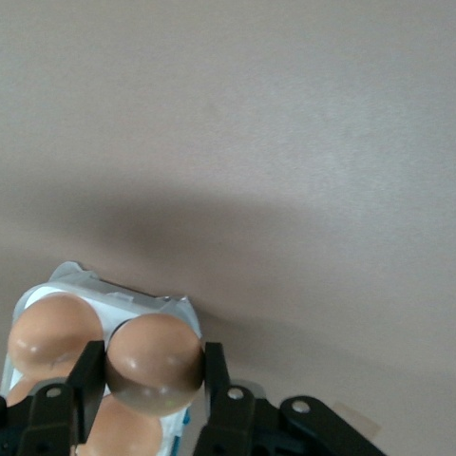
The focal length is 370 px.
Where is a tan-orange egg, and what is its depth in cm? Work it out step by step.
Pixel: (154, 366)
Edge pixels: (154, 313), (154, 414)
Span in pixels = 414 - 313 = 101 px
True span ≈ 3.9 cm
Depth = focal length · true span / span in pixels = 370 · 3.9 / 101 = 14.3 cm
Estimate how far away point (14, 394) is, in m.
0.18
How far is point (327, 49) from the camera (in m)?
0.19
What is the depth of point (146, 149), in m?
0.21
